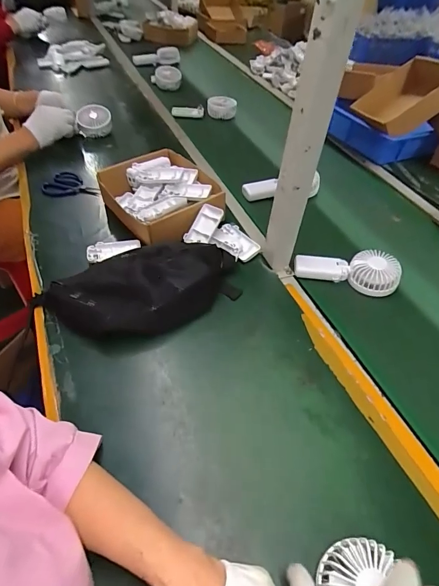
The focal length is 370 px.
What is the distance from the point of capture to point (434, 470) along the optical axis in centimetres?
45.4

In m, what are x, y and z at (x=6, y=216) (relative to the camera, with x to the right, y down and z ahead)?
(-0.510, -0.182, 0.888)

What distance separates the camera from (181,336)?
0.562m

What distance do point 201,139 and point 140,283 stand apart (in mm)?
725

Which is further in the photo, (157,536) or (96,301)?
(96,301)

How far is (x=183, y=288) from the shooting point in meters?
0.574

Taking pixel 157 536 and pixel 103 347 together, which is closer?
pixel 157 536

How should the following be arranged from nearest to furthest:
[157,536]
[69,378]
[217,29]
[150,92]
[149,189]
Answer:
[157,536]
[69,378]
[149,189]
[150,92]
[217,29]

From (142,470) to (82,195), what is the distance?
594mm

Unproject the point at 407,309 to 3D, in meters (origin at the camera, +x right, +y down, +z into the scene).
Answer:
(0.317, 0.027, 0.625)

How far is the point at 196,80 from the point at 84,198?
1.038m

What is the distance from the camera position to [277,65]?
1.385 meters

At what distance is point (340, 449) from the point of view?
1.525 ft

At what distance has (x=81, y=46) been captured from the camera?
135.5cm

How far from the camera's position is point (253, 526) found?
41.0 centimetres

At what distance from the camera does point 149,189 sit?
0.758 metres

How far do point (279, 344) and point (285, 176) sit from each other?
0.253 meters

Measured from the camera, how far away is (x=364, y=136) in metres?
0.985

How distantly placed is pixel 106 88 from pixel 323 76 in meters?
0.957

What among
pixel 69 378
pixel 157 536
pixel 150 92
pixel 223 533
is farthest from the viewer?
pixel 150 92

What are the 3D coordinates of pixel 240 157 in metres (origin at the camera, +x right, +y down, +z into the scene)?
(0.059, -0.375, 1.028)

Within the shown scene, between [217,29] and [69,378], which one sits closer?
[69,378]

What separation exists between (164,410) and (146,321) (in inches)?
5.30
